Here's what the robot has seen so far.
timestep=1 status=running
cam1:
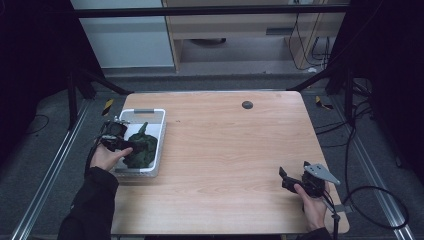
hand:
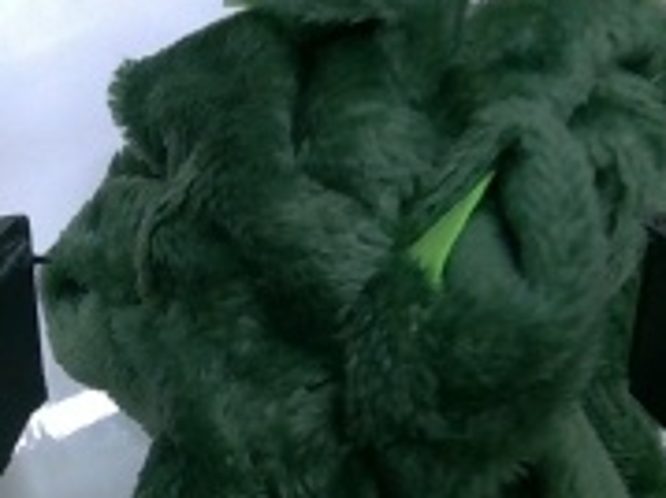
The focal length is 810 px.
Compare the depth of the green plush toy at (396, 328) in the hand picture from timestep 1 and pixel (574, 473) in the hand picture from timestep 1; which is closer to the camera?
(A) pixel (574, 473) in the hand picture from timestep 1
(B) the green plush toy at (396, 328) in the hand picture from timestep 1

(B)

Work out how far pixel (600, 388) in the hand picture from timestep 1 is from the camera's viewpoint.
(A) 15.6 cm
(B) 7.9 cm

(A)

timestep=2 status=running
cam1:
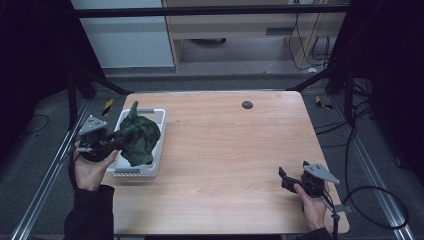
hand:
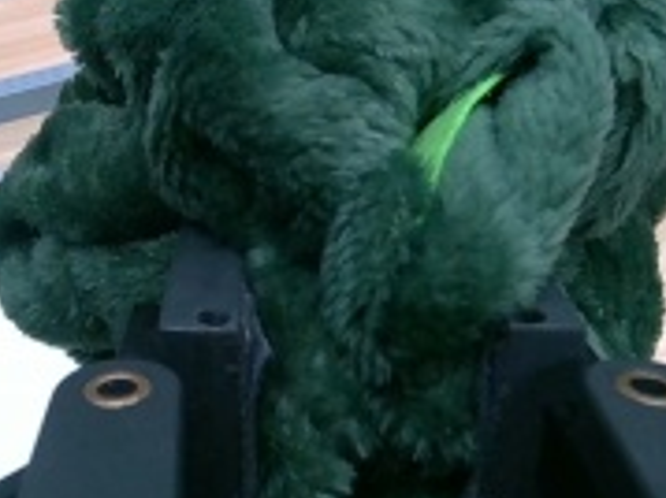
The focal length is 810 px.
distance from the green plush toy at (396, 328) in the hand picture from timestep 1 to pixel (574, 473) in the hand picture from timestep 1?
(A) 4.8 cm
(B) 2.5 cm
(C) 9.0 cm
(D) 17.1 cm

(A)

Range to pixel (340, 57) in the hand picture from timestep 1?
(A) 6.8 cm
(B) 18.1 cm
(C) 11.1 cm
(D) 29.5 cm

(C)

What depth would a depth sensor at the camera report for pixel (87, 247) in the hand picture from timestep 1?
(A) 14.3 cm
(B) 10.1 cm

(A)

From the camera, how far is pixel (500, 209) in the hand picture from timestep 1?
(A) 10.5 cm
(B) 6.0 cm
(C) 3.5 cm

(A)

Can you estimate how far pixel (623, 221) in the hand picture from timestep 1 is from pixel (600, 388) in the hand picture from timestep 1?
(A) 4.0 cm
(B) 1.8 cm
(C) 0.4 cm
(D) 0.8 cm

(A)

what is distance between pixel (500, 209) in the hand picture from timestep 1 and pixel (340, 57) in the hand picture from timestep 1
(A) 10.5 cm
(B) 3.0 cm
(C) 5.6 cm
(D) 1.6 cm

(B)

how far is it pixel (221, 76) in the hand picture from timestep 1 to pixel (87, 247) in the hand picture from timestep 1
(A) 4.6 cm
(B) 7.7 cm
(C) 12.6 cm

(A)

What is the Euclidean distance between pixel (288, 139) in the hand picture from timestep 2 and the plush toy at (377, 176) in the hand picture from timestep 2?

0.9 cm.

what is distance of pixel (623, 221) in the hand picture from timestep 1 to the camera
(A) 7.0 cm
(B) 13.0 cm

(B)

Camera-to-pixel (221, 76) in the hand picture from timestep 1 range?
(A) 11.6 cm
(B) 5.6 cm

(A)

